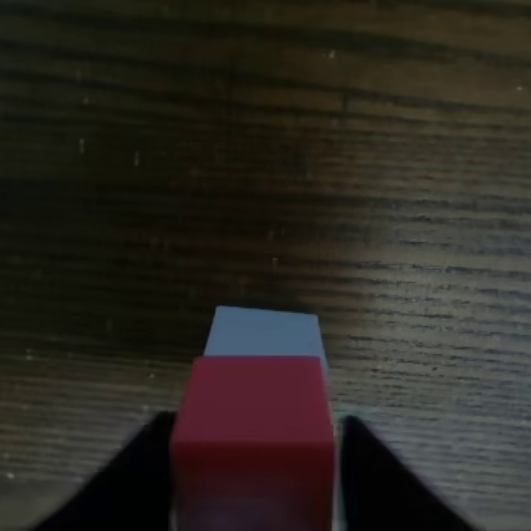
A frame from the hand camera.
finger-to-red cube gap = 1 in
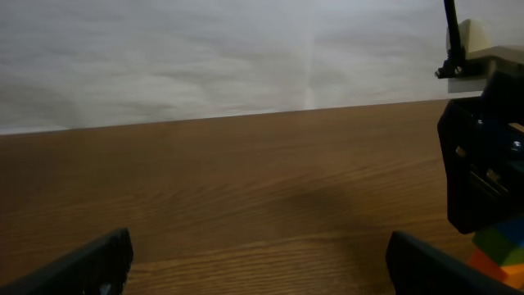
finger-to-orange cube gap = 9 in
